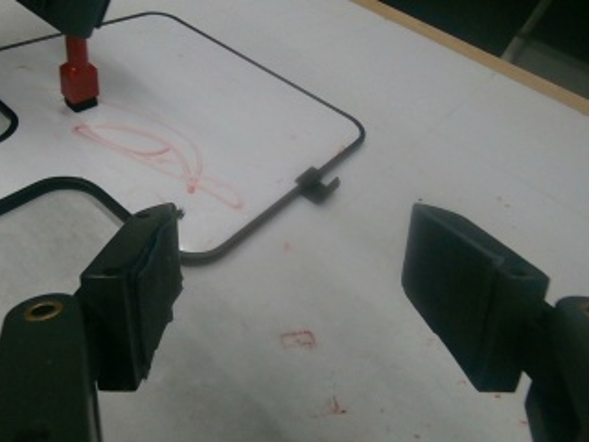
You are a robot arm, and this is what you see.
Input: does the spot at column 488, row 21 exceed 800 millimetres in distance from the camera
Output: yes
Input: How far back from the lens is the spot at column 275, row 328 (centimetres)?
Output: approximately 15.8 centimetres
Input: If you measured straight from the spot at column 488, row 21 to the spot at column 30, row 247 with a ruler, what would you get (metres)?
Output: approximately 1.724 metres
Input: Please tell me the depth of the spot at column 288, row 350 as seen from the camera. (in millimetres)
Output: approximately 153 millimetres
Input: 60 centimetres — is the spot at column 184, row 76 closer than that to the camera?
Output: yes
